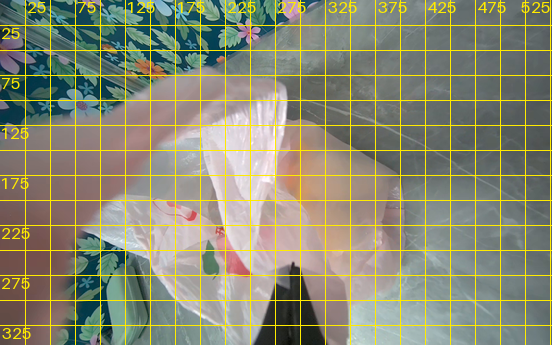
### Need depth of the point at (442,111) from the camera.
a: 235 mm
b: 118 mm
a

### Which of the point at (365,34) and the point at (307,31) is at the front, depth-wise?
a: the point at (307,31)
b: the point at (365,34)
b

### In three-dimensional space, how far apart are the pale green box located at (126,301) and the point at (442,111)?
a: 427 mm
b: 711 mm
b

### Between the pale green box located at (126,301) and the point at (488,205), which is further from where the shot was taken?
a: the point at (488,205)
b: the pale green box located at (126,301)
b

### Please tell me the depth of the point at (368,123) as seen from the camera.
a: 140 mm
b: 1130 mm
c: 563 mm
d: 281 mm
d

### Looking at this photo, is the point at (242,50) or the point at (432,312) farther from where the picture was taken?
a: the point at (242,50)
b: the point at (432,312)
a

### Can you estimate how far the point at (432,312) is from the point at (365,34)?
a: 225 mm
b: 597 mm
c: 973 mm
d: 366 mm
d

